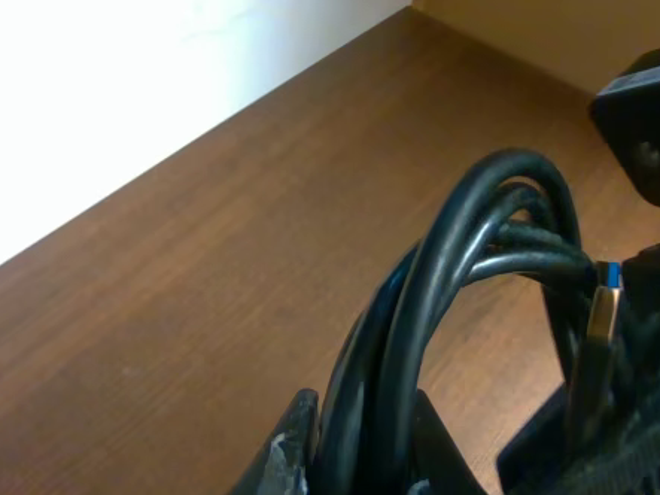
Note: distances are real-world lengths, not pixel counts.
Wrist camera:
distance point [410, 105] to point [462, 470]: 672 mm
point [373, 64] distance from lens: 737 mm
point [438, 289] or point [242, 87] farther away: point [242, 87]
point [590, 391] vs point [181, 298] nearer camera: point [590, 391]
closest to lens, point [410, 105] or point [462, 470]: point [462, 470]
